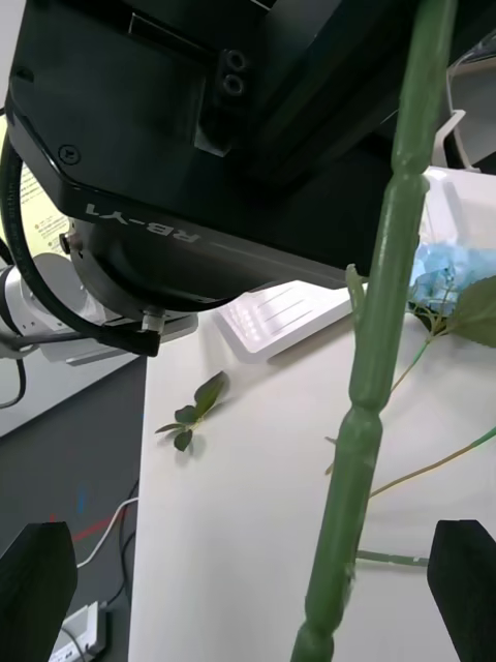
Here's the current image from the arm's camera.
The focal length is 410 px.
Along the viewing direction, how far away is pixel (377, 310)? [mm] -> Around 64 millimeters
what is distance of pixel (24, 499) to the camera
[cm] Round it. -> Around 205 centimeters
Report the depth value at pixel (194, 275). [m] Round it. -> Around 0.15 meters
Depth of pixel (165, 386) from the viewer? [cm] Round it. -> Around 70 centimeters
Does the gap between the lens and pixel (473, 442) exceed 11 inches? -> Yes
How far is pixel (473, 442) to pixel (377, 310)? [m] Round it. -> Around 0.36 meters
